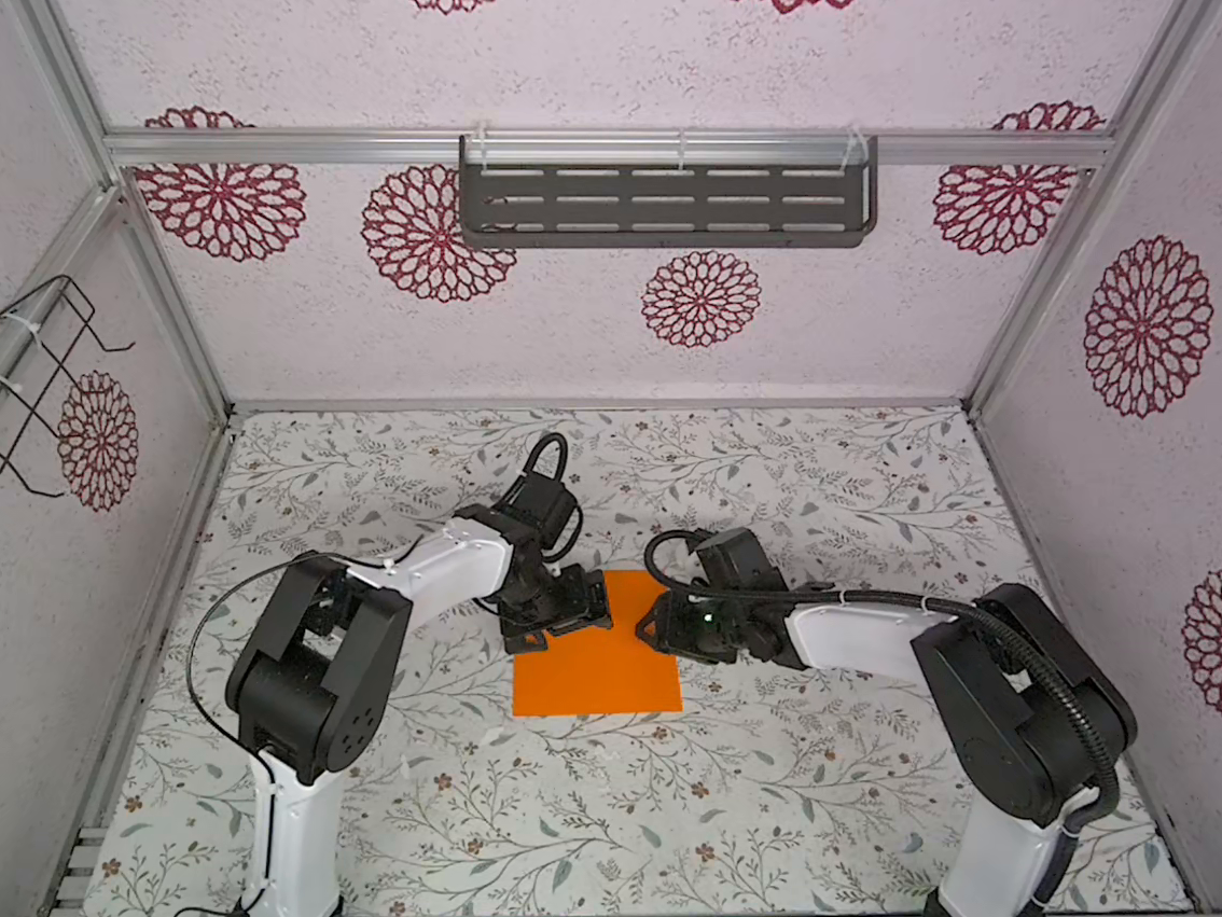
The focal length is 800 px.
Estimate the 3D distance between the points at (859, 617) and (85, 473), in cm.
86.7
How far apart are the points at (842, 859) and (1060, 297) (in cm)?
79.7
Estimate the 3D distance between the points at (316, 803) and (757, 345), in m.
0.903
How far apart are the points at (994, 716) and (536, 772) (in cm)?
51.6
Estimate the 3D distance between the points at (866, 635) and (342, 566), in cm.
40.0
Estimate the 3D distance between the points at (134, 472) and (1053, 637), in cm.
104.0
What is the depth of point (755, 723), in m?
0.916
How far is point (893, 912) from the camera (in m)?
0.796
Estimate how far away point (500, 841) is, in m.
0.836
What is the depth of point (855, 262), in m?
1.104
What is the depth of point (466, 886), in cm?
81.1
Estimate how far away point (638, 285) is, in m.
1.134
